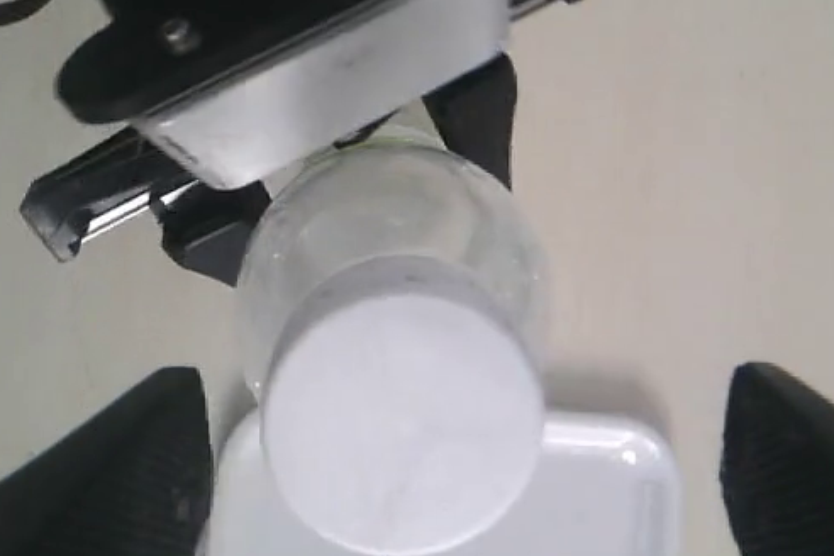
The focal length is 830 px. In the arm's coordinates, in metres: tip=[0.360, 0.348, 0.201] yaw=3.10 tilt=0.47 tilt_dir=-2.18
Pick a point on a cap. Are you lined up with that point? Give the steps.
Cap: pixel (399, 405)
Going straight down, the gripper lands at: (471, 426)
Offset right in the image: about -0.013 m
Offset up in the image: about 0.005 m
Image right, in the arm's axes = (cos(yaw), sin(yaw)) = (cos(3.10), sin(3.10)) = (-0.999, 0.042)
Image up, in the arm's axes = (-sin(yaw), cos(yaw)) = (-0.042, -0.999)
Move = offset right * image right + offset up * image up = -0.013 * (-0.999, 0.042) + 0.005 * (-0.042, -0.999) = (0.013, -0.006) m
Target = tip + move = (0.360, 0.348) + (0.013, -0.006) = (0.373, 0.342) m
Length of the move = sqrt(0.013^2 + (-0.006)^2) = 0.014 m
Lined up (within 0.02 m)? 0.014 < 0.02, so yes
